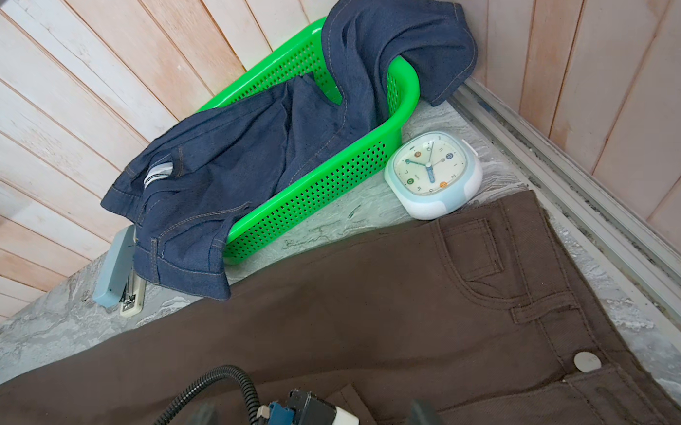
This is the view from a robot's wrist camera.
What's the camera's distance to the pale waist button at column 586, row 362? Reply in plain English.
Around 27.7cm.

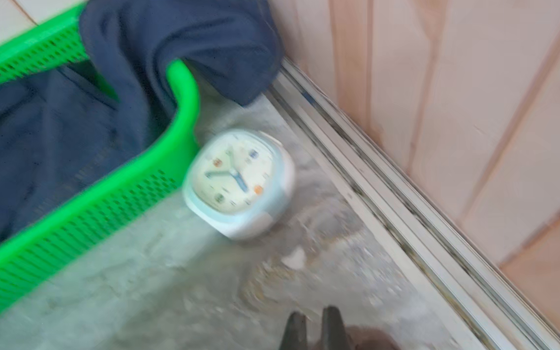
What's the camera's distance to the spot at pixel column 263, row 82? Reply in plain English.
Around 37.8cm.

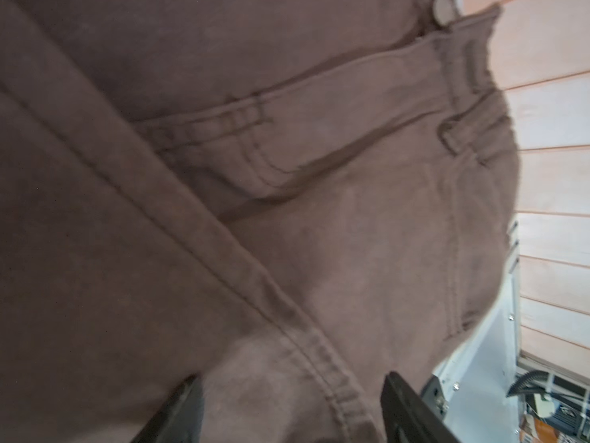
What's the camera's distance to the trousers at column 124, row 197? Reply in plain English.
Around 7.5cm.

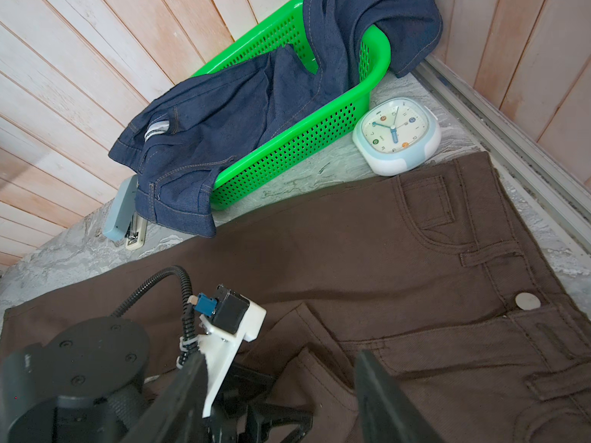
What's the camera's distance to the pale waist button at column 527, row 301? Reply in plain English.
Around 25.0cm.

